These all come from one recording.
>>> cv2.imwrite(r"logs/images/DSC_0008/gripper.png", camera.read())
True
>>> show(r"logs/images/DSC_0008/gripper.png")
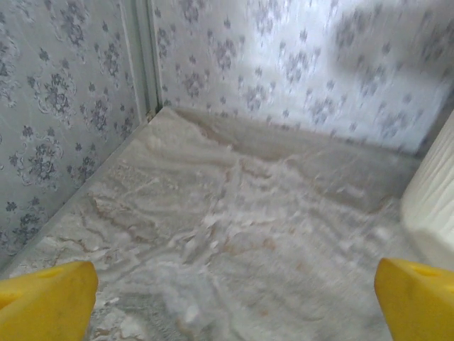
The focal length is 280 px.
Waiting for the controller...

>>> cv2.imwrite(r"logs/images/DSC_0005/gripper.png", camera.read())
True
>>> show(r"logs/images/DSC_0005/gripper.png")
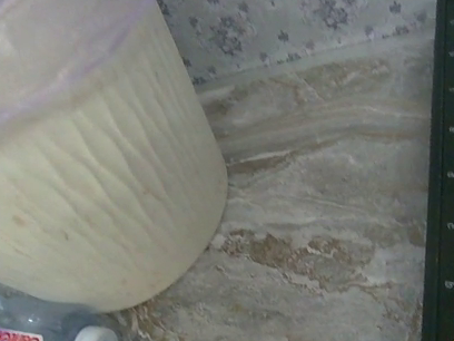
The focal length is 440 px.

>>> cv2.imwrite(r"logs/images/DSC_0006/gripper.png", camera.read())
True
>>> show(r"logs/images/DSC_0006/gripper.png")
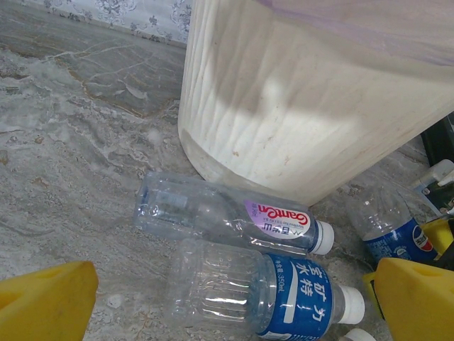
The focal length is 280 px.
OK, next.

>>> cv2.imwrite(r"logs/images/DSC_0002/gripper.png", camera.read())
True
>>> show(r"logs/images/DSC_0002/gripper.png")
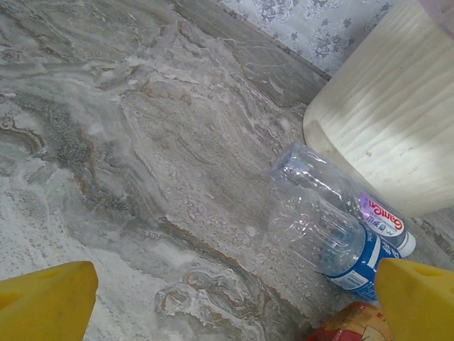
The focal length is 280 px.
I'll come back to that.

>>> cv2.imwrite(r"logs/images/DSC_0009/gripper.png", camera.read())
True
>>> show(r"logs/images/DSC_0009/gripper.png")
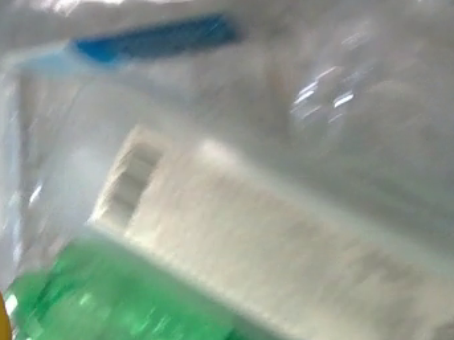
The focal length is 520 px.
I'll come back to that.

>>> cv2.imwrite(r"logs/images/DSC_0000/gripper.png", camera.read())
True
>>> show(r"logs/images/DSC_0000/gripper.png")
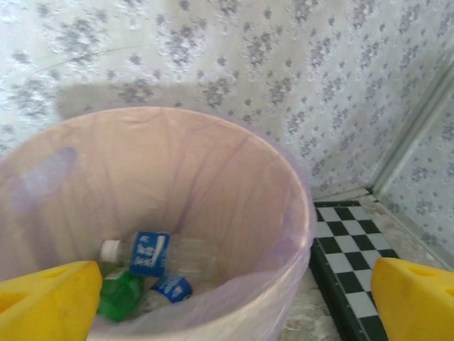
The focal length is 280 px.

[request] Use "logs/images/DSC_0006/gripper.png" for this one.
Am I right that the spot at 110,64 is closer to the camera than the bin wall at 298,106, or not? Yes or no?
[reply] No.
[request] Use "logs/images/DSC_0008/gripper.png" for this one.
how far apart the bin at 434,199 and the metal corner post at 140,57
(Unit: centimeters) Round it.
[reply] 46 centimeters.
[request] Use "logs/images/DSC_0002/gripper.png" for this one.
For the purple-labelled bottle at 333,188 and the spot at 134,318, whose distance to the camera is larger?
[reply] The purple-labelled bottle at 333,188.
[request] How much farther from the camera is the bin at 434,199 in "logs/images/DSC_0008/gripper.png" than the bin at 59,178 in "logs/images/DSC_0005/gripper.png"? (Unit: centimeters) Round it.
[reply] 5 centimeters.
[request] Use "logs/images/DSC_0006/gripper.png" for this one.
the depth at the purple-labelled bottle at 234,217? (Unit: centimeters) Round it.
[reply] 23 centimeters.
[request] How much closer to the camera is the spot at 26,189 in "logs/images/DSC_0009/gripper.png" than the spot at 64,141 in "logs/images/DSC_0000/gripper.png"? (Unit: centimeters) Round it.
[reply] 4 centimeters.
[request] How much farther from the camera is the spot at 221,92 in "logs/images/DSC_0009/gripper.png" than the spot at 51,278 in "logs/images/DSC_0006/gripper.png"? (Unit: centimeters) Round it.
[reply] 14 centimeters.
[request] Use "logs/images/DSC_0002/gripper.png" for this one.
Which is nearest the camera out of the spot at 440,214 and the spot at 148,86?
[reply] The spot at 148,86.
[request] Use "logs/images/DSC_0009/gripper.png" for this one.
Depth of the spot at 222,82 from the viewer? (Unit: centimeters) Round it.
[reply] 21 centimeters.
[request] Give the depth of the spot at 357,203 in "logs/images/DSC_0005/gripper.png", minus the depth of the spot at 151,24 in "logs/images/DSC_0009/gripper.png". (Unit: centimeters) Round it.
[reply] 15 centimeters.
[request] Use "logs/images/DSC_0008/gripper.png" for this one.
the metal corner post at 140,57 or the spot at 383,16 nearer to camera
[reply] The spot at 383,16.
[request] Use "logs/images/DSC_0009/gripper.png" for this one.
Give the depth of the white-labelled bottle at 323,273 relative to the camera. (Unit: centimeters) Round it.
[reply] 14 centimeters.
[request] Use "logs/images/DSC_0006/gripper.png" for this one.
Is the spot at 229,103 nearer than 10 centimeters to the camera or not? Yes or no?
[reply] No.
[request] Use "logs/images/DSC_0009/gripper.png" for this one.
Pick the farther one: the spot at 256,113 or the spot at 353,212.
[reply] The spot at 256,113.
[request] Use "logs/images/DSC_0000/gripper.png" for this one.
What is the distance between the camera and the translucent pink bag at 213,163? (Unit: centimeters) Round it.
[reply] 37 centimeters.
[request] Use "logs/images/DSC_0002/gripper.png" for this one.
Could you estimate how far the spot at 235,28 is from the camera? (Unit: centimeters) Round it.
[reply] 45 centimeters.
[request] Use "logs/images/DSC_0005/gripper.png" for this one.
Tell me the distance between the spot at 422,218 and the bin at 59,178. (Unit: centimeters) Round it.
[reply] 25 centimeters.
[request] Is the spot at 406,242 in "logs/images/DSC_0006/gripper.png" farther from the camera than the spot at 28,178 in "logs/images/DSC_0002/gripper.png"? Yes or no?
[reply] Yes.
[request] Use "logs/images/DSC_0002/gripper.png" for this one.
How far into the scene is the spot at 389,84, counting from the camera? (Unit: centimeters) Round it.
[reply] 27 centimeters.
